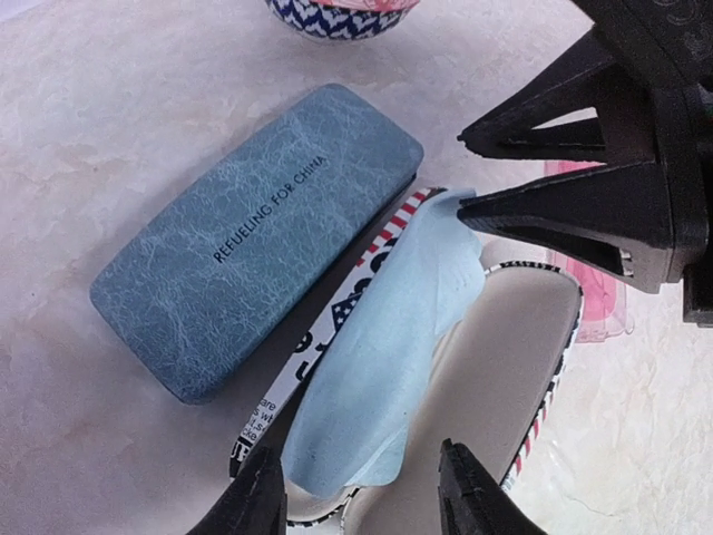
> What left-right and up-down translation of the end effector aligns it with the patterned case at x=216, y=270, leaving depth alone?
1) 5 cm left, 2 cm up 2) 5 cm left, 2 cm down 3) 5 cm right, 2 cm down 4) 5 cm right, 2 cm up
1
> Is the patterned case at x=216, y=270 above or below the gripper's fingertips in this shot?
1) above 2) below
1
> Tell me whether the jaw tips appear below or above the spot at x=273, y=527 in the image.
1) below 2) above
2
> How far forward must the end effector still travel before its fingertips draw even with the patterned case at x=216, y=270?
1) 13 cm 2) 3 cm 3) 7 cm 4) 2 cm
3
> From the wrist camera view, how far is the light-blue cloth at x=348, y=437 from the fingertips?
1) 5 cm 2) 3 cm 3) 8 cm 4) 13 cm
2
